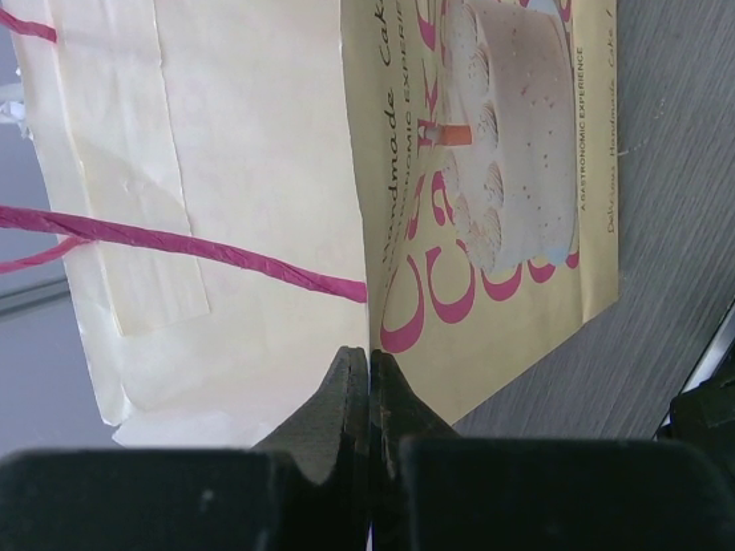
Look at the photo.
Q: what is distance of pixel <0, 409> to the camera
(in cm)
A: I'd say 55 cm.
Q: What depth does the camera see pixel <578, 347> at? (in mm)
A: It's about 373 mm away.
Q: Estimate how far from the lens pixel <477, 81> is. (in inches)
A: Its depth is about 7 in.
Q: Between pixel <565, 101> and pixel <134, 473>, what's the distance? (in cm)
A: It comes to 26 cm.
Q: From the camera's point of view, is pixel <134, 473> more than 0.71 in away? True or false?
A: True
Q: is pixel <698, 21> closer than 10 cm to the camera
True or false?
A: False
